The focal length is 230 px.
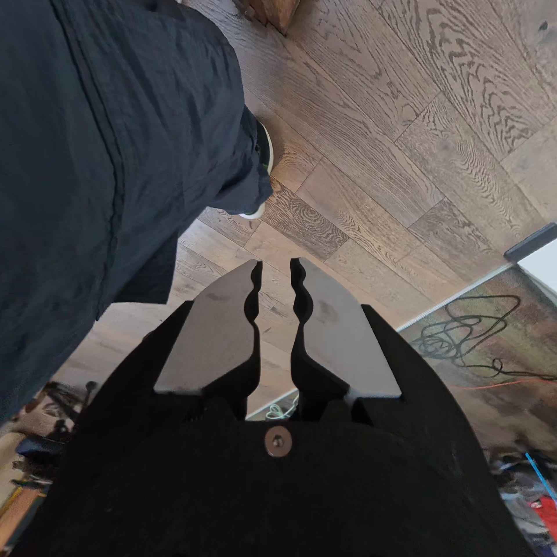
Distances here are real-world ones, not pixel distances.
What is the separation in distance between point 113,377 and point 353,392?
6.6cm

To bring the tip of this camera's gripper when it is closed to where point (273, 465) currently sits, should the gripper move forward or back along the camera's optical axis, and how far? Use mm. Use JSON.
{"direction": "back", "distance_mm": 98}

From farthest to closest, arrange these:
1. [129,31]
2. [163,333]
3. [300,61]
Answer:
[300,61]
[129,31]
[163,333]

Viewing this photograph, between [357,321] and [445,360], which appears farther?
[445,360]

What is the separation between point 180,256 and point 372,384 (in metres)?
1.182

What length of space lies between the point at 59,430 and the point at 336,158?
3.191 m

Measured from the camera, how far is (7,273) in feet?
0.293

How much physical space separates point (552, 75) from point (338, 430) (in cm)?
113.7

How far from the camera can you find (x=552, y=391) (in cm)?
157.0

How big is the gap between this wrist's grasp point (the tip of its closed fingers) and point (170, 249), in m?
0.125

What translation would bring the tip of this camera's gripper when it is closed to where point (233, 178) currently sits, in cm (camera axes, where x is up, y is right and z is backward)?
(16.0, -7.6, -25.1)

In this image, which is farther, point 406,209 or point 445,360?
point 445,360

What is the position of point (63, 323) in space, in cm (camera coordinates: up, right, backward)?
(-2.6, -12.5, -13.6)

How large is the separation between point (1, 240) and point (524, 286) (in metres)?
1.602

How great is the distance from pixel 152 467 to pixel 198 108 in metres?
0.259

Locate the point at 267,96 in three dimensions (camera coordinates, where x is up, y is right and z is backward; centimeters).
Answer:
(56.9, -3.6, -73.0)

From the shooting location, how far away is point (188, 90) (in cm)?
19.8

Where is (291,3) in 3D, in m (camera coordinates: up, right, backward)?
(0.623, 0.029, -0.529)

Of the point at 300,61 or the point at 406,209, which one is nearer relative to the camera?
the point at 300,61

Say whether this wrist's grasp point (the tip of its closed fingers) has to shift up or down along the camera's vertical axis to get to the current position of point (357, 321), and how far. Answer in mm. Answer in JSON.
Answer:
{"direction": "down", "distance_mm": 25}

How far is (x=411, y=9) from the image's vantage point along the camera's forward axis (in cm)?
60.0

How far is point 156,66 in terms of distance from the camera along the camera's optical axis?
163mm

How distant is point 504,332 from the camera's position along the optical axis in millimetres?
1276

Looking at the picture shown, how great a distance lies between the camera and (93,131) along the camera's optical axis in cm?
12.0

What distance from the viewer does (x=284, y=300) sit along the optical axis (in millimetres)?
1251

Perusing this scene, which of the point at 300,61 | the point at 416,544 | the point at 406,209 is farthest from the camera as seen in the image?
the point at 406,209

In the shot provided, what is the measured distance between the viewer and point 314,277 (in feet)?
0.361
